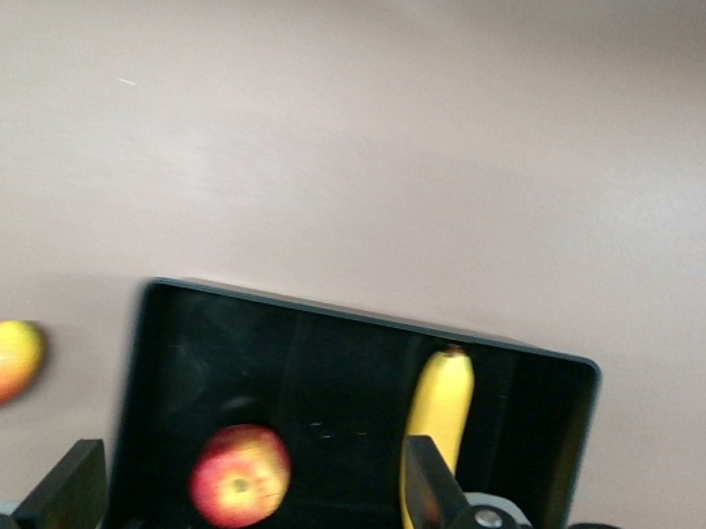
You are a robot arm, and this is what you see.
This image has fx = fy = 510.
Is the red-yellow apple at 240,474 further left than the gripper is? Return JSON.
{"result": true}
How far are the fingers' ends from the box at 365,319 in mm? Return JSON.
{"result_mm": 215}
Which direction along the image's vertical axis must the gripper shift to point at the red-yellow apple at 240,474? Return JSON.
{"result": "down"}
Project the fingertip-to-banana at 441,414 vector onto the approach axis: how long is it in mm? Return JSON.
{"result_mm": 226}
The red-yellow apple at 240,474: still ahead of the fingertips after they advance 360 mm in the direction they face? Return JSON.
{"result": false}
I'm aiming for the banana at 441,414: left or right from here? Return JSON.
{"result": "right"}
